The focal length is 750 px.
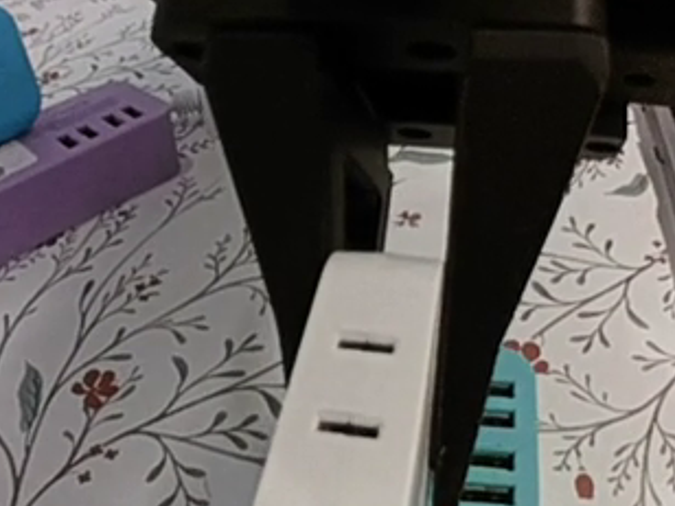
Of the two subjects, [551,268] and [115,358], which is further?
[551,268]

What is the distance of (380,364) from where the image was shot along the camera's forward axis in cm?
8.9

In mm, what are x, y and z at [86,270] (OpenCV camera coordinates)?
(-92, 6, 265)

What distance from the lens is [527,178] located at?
105mm

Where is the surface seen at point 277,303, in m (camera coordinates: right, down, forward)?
(-0.010, 0.008, 0.118)

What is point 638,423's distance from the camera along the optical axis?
0.674ft

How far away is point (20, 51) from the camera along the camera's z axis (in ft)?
0.892

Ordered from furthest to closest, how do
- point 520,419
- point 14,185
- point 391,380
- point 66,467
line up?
point 14,185 > point 66,467 > point 520,419 > point 391,380

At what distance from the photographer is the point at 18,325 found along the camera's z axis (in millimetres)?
243

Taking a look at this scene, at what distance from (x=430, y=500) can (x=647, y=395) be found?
0.404ft

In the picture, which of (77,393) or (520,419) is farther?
(77,393)

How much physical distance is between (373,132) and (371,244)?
22 mm

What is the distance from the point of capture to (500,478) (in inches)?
6.23

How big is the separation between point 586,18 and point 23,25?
1.556ft

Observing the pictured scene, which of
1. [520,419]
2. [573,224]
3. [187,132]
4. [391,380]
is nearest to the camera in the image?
[391,380]

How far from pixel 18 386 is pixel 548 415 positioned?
16.4cm

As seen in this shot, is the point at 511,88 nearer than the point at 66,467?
Yes

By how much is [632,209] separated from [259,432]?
17.8 centimetres

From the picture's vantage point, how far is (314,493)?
3.04 inches

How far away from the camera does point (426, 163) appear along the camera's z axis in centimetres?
31.7

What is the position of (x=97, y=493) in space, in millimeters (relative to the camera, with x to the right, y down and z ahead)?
(-65, 66, 190)

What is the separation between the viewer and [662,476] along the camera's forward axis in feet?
0.623
